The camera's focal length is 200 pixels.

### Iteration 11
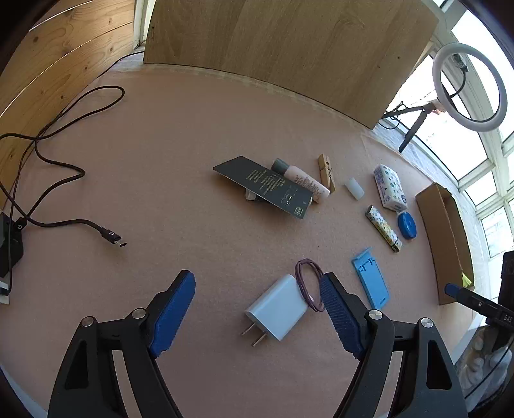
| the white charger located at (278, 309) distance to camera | 140 mm |
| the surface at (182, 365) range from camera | 117 mm |

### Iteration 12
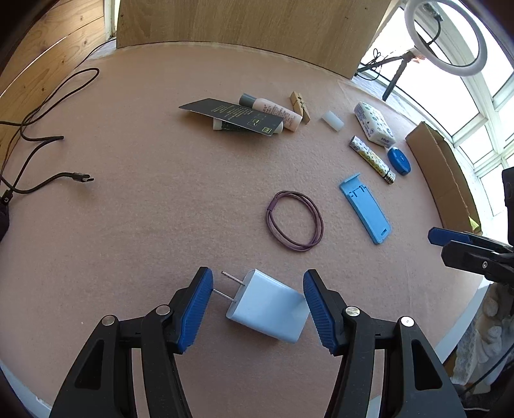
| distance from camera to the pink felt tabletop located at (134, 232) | 125 mm |
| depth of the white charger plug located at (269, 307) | 110 mm |
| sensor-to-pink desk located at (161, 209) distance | 137 mm |

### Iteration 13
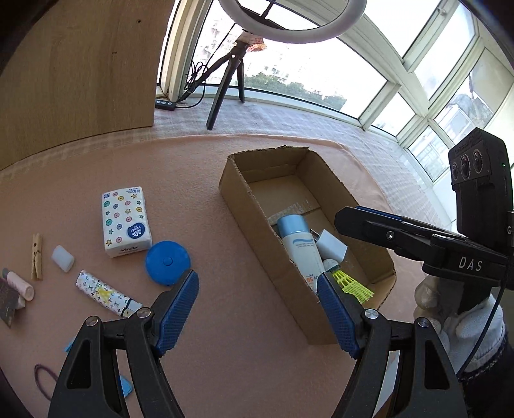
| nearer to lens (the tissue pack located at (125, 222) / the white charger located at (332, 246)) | the tissue pack |
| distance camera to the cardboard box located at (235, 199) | 244 mm |
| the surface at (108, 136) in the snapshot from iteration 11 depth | 173 mm |
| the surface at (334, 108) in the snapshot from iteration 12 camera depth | 260 mm |
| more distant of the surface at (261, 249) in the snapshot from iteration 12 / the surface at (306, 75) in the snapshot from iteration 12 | the surface at (306, 75) in the snapshot from iteration 12 |
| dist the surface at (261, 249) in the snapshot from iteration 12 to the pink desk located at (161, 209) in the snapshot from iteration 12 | 83 mm |
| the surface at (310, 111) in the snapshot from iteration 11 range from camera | 326 mm |
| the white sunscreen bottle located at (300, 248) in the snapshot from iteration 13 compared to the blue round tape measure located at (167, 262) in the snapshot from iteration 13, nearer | the blue round tape measure |
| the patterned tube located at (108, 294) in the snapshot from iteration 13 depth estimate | 145 mm |
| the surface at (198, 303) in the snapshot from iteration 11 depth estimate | 144 mm |
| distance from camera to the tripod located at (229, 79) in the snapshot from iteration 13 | 319 mm |
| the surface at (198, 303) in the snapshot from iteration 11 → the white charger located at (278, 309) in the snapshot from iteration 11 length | 64 mm |
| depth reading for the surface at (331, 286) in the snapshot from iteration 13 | 91 mm |
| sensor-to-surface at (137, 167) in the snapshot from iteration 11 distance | 173 mm |
